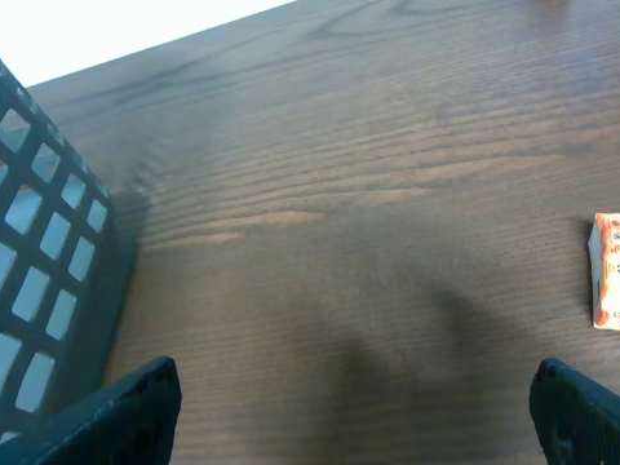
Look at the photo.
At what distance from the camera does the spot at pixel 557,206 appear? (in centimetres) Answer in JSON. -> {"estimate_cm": 23.1}
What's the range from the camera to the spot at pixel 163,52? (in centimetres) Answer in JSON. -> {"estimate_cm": 51.8}
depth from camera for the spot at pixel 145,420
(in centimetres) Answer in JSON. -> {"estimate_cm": 8.8}
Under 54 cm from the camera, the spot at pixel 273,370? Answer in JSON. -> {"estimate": true}
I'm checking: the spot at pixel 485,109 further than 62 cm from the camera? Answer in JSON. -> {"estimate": false}
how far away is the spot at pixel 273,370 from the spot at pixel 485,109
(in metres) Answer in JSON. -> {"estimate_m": 0.231}
